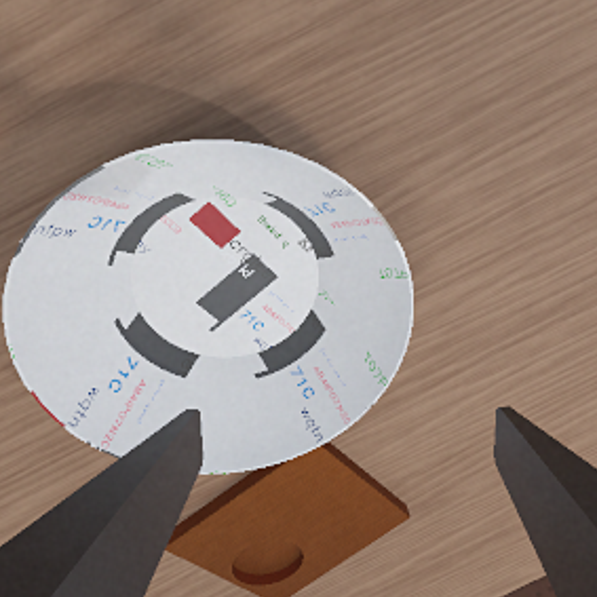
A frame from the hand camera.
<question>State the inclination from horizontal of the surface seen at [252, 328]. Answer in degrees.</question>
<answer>0</answer>
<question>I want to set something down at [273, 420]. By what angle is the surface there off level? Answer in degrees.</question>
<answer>54</answer>
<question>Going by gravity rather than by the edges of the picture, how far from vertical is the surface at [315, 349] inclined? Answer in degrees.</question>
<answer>39</answer>
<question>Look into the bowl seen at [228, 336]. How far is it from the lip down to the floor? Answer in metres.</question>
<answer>0.05</answer>
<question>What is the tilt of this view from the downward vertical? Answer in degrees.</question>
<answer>31</answer>
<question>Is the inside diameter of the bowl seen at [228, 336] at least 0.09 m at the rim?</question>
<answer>yes</answer>
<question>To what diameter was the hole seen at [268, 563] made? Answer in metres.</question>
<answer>0.05</answer>
